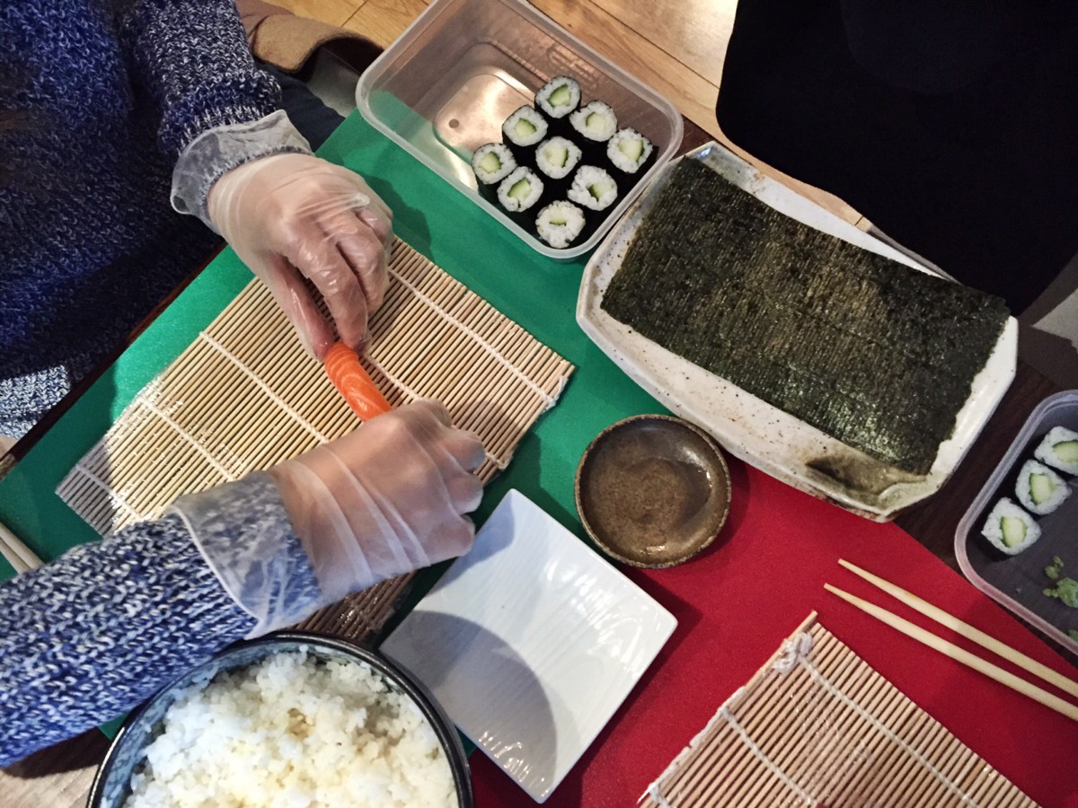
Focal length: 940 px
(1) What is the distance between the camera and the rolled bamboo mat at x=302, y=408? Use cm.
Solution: 52.6 cm
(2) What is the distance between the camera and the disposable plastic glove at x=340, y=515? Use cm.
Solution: 44.3 cm
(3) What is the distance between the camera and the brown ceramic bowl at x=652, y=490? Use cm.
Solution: 50.5 cm
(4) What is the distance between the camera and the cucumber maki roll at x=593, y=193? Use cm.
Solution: 57.4 cm
